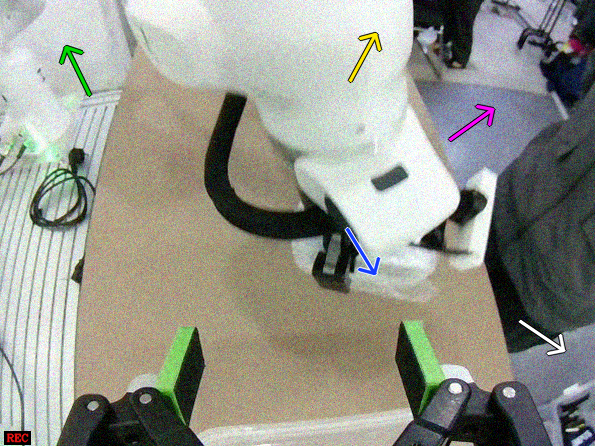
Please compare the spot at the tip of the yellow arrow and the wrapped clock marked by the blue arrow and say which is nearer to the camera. the spot at the tip of the yellow arrow
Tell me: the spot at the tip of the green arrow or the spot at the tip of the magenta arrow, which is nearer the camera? the spot at the tip of the green arrow
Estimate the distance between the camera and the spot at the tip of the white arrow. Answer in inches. 52.5 in
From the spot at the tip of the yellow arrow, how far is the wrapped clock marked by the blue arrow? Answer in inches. 10.6 in
